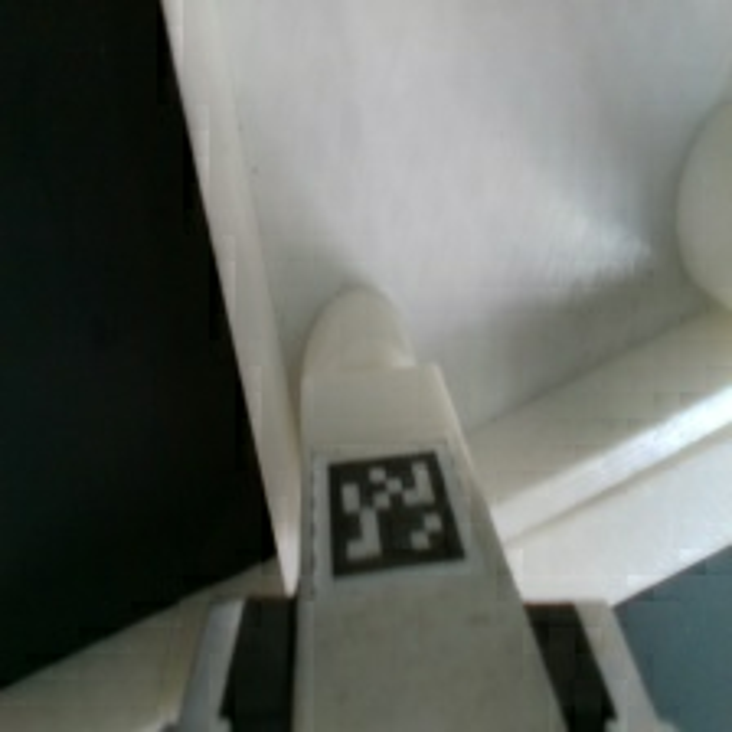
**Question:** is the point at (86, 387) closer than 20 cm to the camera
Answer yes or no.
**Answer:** yes

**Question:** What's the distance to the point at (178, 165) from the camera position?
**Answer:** 13.2 cm

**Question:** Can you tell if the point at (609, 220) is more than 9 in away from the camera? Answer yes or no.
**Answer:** no

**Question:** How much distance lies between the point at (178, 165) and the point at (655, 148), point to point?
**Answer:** 13.1 cm

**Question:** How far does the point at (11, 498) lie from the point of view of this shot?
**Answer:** 14.4 cm

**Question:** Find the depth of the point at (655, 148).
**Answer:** 14.7 cm

